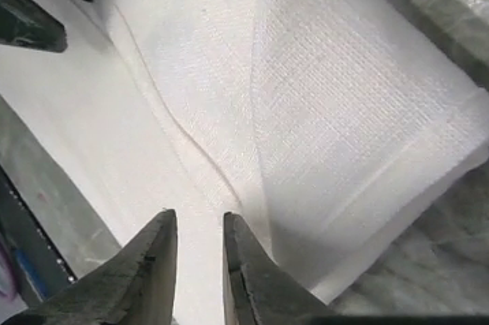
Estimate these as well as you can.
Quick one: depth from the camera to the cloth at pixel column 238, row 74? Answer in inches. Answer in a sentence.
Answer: I'd say 6.3 in.
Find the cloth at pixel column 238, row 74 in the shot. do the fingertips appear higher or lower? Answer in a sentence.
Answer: In the shot, the fingertips appear lower than the cloth at pixel column 238, row 74.
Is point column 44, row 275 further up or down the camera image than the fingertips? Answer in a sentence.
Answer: Point column 44, row 275 is further down in the camera image.
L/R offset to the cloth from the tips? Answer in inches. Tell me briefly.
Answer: Close to 0.5 in to the right.
